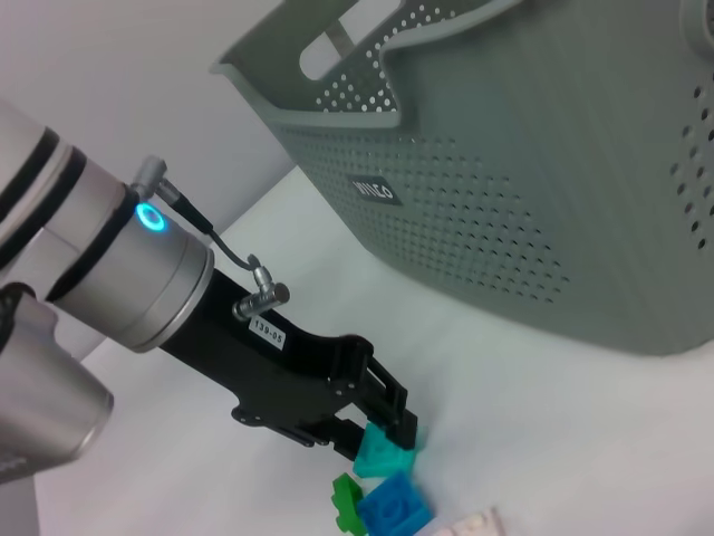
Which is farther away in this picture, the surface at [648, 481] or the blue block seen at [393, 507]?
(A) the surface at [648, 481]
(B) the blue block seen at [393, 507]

B

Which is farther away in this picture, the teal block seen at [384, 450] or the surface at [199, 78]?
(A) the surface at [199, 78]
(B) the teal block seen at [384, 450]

A

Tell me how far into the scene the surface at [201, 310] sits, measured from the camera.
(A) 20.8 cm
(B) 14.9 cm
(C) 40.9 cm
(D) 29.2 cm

D

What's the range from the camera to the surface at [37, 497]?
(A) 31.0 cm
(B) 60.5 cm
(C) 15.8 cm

B

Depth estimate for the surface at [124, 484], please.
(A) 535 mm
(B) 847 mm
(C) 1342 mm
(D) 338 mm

A

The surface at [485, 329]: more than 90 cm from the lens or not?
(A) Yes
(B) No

B

